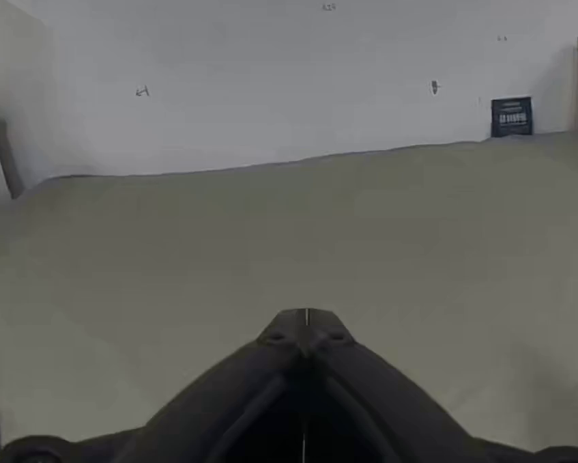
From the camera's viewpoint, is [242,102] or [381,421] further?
[242,102]

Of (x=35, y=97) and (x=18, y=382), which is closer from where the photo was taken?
(x=18, y=382)

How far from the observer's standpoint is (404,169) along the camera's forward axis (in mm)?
1012

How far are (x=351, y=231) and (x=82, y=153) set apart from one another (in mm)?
1044

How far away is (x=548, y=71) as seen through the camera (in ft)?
3.684

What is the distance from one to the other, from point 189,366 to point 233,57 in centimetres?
95.7

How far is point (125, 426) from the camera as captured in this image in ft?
1.322

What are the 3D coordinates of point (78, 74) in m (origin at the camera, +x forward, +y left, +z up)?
(1.132, 0.739, 0.505)

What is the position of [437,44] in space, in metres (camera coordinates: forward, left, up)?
(1.095, -0.489, 0.596)

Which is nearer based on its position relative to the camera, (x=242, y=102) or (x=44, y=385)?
(x=44, y=385)

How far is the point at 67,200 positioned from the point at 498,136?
1.459 metres

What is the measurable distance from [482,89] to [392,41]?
373 mm

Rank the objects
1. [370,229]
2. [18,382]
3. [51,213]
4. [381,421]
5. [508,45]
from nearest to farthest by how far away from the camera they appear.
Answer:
[381,421] < [18,382] < [370,229] < [51,213] < [508,45]

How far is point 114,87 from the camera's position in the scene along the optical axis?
1158 mm

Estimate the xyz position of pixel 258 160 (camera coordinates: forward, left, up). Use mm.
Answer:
(1279, 104, 235)

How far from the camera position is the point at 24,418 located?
0.396 m

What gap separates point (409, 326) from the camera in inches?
20.02

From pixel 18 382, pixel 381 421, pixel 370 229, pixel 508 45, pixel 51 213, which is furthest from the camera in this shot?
pixel 508 45

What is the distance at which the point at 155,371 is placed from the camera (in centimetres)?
48.0

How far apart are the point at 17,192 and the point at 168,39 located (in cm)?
91.2

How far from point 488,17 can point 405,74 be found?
369 mm

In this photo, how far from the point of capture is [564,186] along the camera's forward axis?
762 mm

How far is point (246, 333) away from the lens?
0.535m
